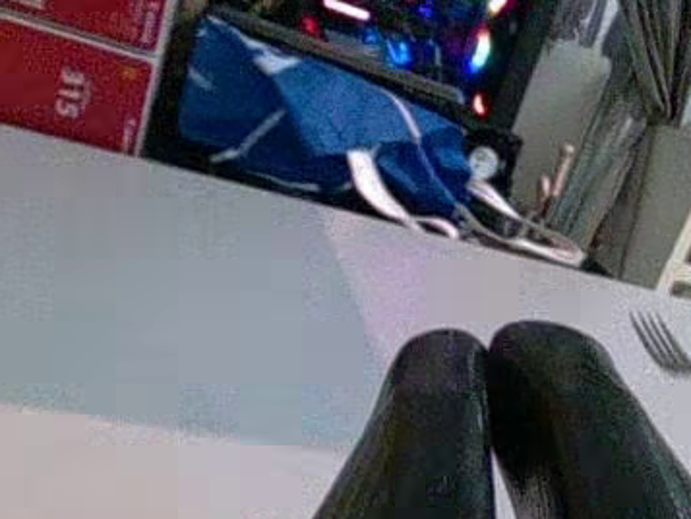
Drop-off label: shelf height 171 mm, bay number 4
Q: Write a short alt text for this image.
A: A tilted view from a gripper over a pale tabletop, with a blue bag with white straps behind it and colorful lights in the background.
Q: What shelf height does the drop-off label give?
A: 171 mm
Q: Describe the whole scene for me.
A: Two dark gripper fingers reach over a pale table, with the tines of a fork visible at the right edge. Behind the table are red boxes, a blue fabric item with white straps, and dark equipment with glowing colored lights. Grey, drape-like material hangs at the upper right.
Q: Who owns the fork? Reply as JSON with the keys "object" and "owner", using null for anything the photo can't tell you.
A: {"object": "fork", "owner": null}
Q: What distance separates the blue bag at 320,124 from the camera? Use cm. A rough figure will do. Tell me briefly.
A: The blue bag at 320,124 lies at roughly 85 centimeters from the camera.
